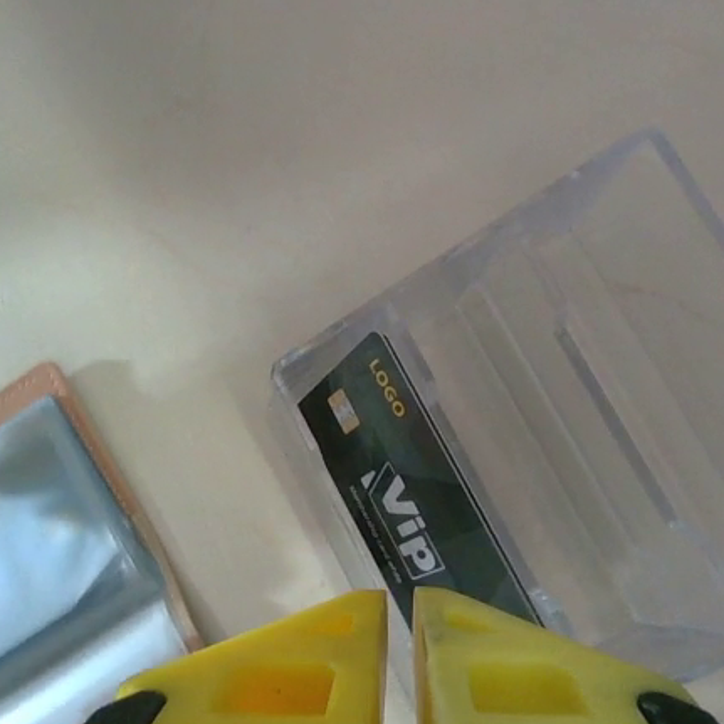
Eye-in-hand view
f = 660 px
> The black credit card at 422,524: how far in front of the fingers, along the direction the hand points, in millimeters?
62
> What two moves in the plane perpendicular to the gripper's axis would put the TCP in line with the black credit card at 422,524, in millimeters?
right 6, down 32
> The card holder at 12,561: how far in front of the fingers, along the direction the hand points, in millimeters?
84
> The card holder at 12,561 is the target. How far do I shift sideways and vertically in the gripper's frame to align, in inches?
left 4.6, down 2.6
